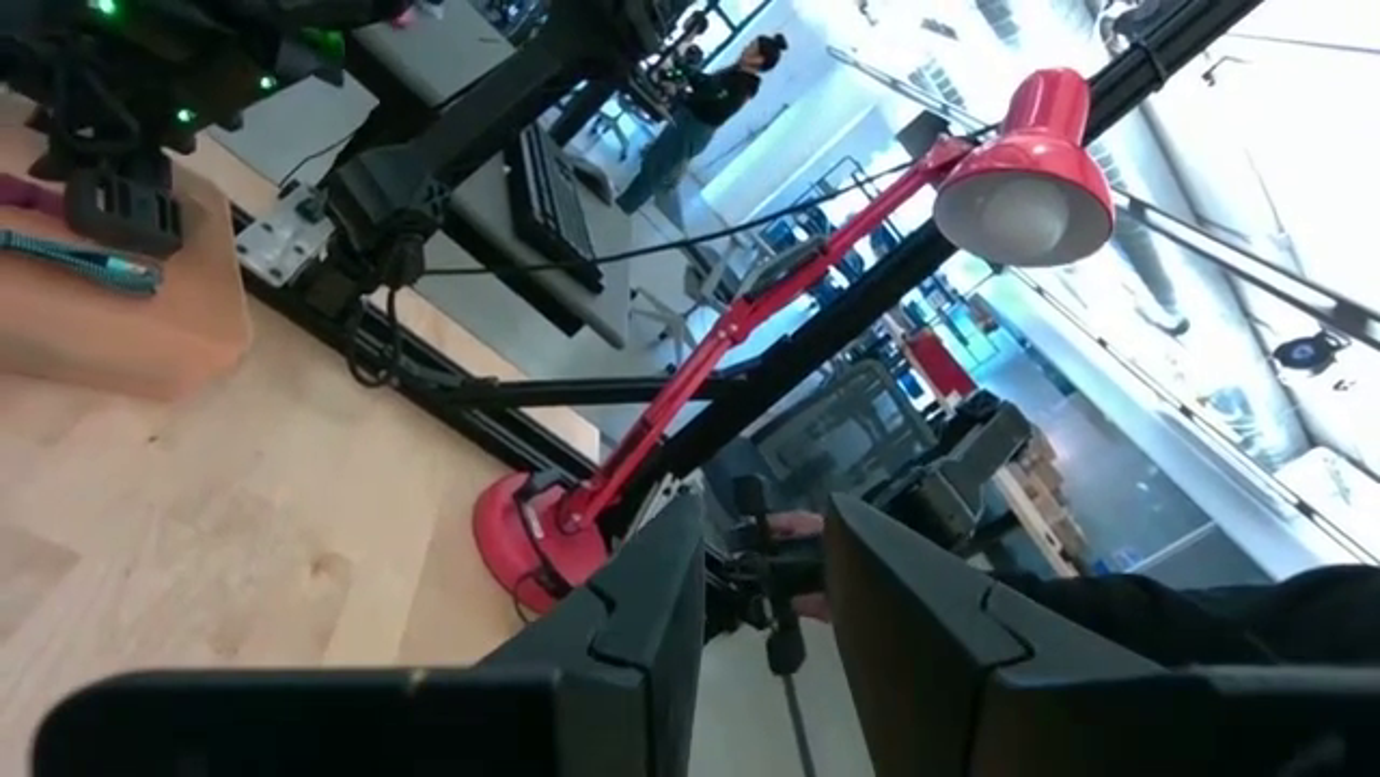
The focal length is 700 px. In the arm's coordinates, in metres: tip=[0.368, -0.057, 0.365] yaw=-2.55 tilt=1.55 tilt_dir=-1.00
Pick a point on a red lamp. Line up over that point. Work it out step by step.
Red lamp: at (1031, 184)
Where the gripper would land: below the picture
Gap right in the picture ≈ 0.138 m
Gap up in the picture ≈ 0.393 m
Picture right, in the arm's axes = (cos(yaw), sin(yaw)) = (cos(-2.55), sin(-2.55)) = (-0.830, -0.558)
Picture up, in the arm's axes = (-sin(yaw), cos(yaw)) = (0.558, -0.830)
Move = gap right × picture right + gap up × picture up = 0.138 × (-0.830, -0.558) + 0.393 × (0.558, -0.830) = (0.105, -0.403) m
New position = tip + move = (0.368, -0.057) + (0.105, -0.403) = (0.473, -0.460) m
Distance to move = √(0.105² + (-0.403)²) = 0.416 m
Lined up already (within 0.02 m)? 0.416 ≥ 0.02, so no
